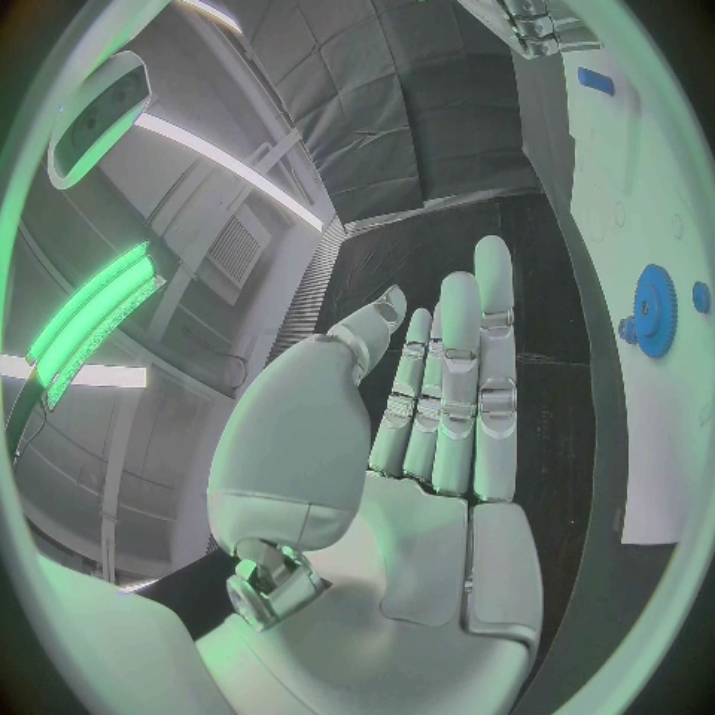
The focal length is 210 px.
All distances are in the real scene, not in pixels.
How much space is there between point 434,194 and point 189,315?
181.3 cm

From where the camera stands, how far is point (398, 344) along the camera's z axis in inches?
31.46

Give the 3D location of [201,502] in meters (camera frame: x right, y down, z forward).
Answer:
(-1.184, 0.854, 1.089)

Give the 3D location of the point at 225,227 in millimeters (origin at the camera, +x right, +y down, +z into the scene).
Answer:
(-1111, -870, 1315)

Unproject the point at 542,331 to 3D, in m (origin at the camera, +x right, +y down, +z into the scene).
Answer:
(0.684, -0.084, 0.581)

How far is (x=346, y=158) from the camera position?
0.98 m

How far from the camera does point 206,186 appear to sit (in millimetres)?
1109

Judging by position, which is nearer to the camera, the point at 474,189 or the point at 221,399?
the point at 474,189

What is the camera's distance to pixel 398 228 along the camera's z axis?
1144 millimetres

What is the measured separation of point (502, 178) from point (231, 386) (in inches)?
83.50

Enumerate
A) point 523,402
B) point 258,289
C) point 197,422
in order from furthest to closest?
point 258,289 > point 197,422 > point 523,402

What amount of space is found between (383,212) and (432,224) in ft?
1.24

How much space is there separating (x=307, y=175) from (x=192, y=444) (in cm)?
249.0

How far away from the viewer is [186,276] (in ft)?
3.52

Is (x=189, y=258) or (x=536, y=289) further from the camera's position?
(x=189, y=258)

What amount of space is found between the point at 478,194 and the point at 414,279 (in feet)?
2.12

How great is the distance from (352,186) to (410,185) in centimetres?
37.2

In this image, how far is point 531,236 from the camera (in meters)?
0.70

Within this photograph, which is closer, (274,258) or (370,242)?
(370,242)

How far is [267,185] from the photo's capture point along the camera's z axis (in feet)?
3.90

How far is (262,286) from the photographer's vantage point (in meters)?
1.62

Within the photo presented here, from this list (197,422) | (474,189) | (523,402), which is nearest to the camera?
(523,402)

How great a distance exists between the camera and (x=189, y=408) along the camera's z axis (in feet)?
3.78
